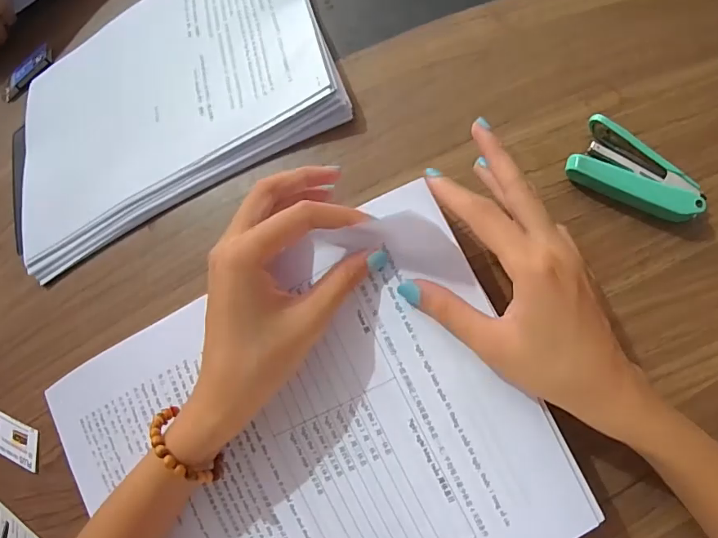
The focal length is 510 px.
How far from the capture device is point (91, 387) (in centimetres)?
29.5

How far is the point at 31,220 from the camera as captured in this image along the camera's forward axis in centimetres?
38.0

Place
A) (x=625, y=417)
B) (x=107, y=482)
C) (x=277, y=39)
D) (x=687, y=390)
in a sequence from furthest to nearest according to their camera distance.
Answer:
(x=277, y=39), (x=107, y=482), (x=687, y=390), (x=625, y=417)

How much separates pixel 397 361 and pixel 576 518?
12.6 centimetres

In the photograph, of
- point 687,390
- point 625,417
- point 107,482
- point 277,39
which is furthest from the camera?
point 277,39

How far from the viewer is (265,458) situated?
0.265m

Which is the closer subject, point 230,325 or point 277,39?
point 230,325

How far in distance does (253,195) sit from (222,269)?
50mm

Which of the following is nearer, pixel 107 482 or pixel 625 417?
pixel 625 417

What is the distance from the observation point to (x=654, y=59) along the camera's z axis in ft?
1.002

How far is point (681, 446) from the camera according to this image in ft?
0.667

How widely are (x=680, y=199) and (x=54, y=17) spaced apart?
2.135ft

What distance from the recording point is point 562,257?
0.225 meters

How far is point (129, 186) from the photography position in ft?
1.182

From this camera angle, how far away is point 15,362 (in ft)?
1.208

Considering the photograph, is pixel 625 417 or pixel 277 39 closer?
pixel 625 417

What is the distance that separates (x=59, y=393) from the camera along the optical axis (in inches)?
11.83

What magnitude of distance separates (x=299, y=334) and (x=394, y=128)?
0.554 ft

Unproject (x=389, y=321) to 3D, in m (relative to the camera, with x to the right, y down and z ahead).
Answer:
(0.016, 0.028, 0.263)

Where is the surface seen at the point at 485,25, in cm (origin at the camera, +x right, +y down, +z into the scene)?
(8.7, -18.4, 33.8)

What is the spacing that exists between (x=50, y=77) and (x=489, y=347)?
49.0cm

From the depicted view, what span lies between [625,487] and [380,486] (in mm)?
152

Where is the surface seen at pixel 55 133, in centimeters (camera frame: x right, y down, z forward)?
(-28.7, -12.6, 39.7)
